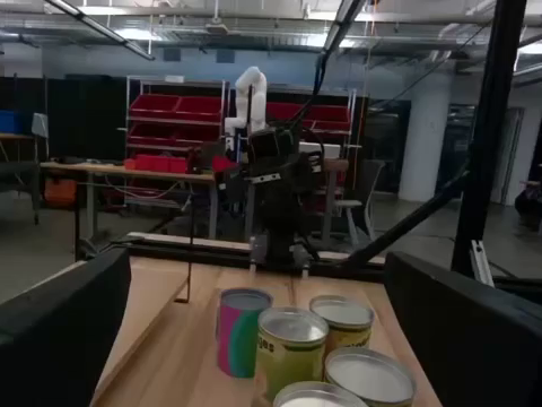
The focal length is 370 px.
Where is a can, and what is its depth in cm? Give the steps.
Position in the image: (244, 301)
Edges: (234, 377), (247, 288)
Span in pixels = sqrt((247 - 234)^2 + (377 - 288)^2) = 90 px
Real span ≈ 10.3 cm
Distance = focal length * real span / span in pixels = 370 * 10.3 / 90 = 42.3 cm
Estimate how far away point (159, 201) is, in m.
3.503
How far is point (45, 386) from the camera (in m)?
0.065
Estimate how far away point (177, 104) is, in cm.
358.5
